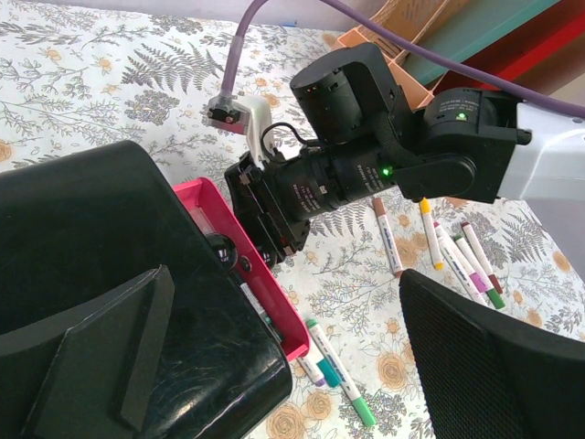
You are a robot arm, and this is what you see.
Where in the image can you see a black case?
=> (37, 275)
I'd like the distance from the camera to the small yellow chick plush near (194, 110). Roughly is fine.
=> I don't see any small yellow chick plush in this image.
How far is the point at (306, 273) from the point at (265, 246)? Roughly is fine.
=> approx. 12 cm
